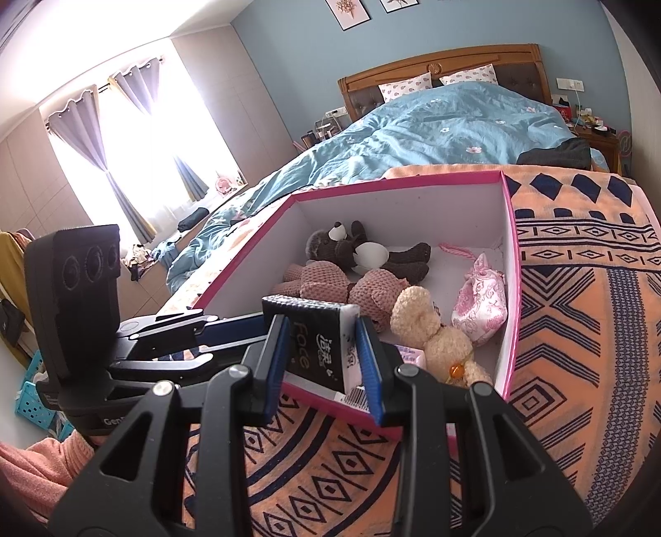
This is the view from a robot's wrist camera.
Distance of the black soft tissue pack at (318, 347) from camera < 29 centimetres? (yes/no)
yes
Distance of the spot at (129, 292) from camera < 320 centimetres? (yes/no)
yes
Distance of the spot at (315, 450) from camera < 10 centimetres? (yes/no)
no
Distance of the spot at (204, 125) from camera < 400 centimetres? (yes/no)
yes
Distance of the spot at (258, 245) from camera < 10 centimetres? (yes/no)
no
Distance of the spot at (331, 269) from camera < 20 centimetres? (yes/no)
no
